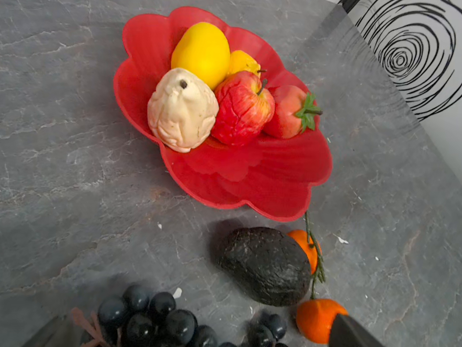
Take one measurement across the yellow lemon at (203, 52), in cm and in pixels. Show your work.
Actual size ≈ 5.8 cm
Edges: (180, 40), (229, 65)
Size in the image = √((229 - 180)² + (65 - 40)²) = 55 px
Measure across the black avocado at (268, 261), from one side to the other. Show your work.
Actual size ≈ 5.6 cm
Edges: (243, 289), (292, 238)
Size in the image = √((292 - 243)² + (289 - 238)²) = 71 px
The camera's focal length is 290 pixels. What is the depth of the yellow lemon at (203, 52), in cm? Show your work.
Depth = focal length × actual size / size in the image = 290 × 5.8 / 55 = 30.6 cm
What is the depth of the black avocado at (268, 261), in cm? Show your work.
Depth = focal length × actual size / size in the image = 290 × 5.6 / 71 = 22.9 cm
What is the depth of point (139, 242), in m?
0.245
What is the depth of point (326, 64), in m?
0.563
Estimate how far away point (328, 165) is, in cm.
32.6
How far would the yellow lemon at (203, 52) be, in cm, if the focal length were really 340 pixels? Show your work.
Depth = focal length × actual size / size in the image = 340 × 5.8 / 55 = 35.9 cm
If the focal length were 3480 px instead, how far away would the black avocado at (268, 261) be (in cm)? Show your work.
Depth = focal length × actual size / size in the image = 3480 × 5.6 / 71 = 274.5 cm
